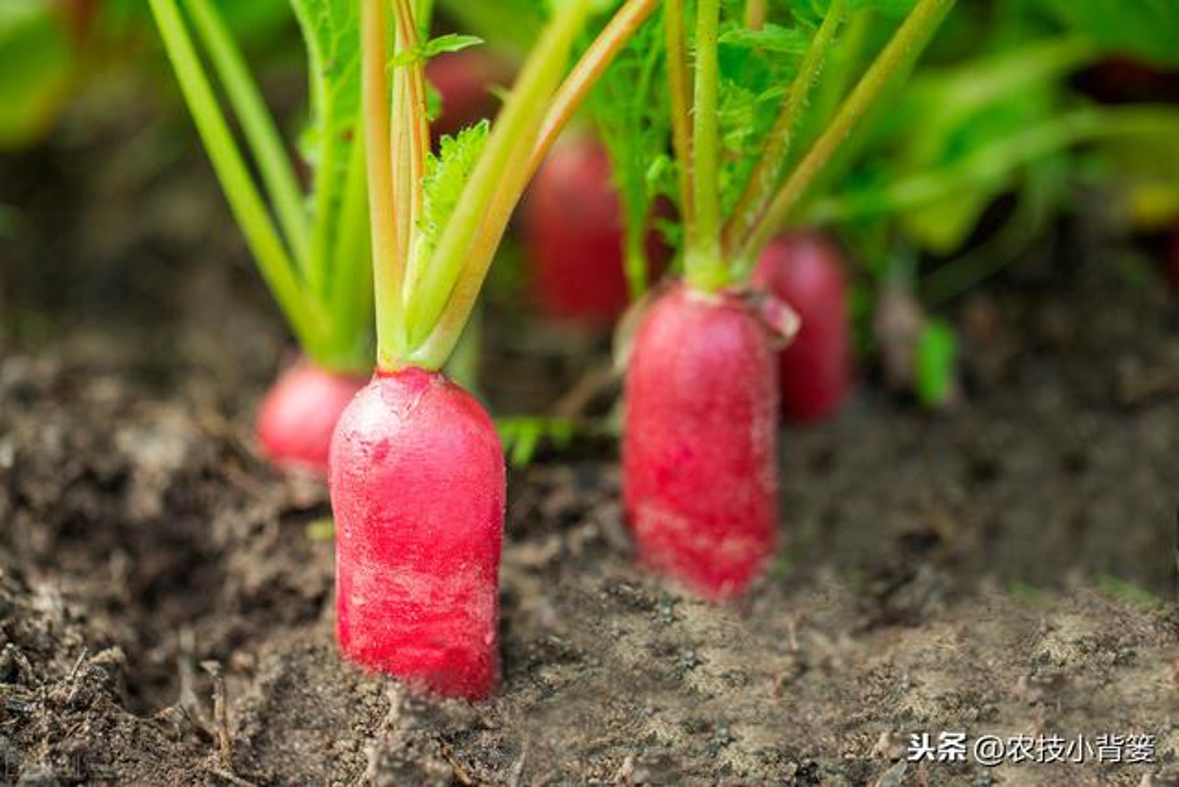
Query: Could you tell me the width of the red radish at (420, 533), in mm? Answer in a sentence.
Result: The width of the red radish at (420, 533) is 23 mm.
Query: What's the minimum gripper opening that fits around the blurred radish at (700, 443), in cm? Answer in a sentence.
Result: The span of the blurred radish at (700, 443) from edge to edge is 2.4 cm.
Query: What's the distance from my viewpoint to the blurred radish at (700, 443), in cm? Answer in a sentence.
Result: Seen from the camera, the blurred radish at (700, 443) lies at a depth of 35.3 cm.
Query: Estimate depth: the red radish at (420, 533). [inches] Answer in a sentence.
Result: The red radish at (420, 533) appears at a camera distance of 12.6 in.
